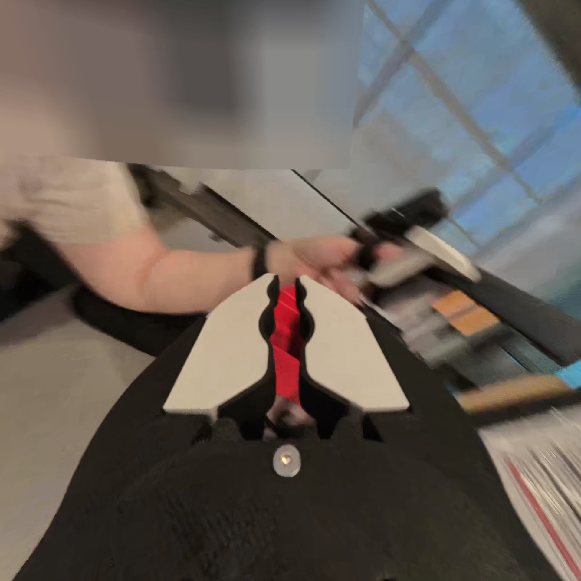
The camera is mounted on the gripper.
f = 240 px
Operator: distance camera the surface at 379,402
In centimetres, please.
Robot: Roughly 7 centimetres.
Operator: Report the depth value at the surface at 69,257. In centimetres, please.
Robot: Roughly 30 centimetres.
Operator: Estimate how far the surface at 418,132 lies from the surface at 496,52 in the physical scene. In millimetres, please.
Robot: Roughly 762 millimetres.
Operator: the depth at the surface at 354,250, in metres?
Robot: Roughly 0.24 metres.
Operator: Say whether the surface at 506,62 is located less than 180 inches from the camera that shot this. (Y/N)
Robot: Y.
